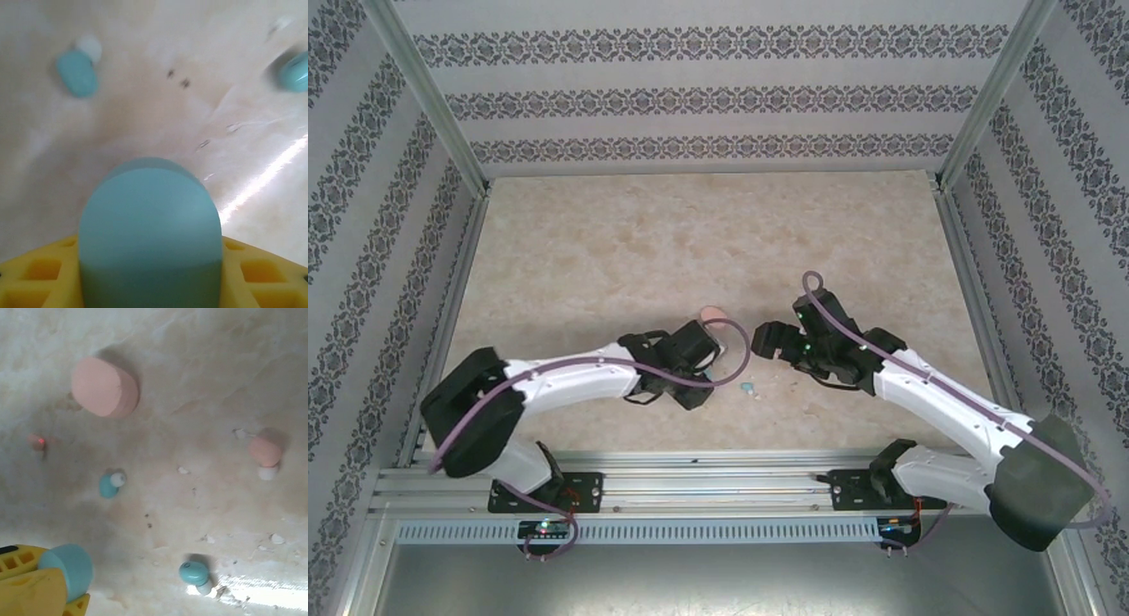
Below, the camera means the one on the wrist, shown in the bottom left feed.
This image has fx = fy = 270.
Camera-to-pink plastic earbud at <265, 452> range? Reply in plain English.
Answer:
In this image, the depth of the pink plastic earbud at <265, 452> is roughly 16.5 centimetres.
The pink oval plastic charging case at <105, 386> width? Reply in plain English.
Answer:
Width-wise, the pink oval plastic charging case at <105, 386> comes in at 4.1 centimetres.
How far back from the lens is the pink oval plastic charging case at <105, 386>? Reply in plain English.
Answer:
From the viewpoint of this photo, the pink oval plastic charging case at <105, 386> is 20.7 centimetres away.
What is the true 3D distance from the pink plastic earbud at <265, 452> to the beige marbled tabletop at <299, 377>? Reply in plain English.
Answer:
Taking depth into account, the pink plastic earbud at <265, 452> and the beige marbled tabletop at <299, 377> are 4.9 centimetres apart.
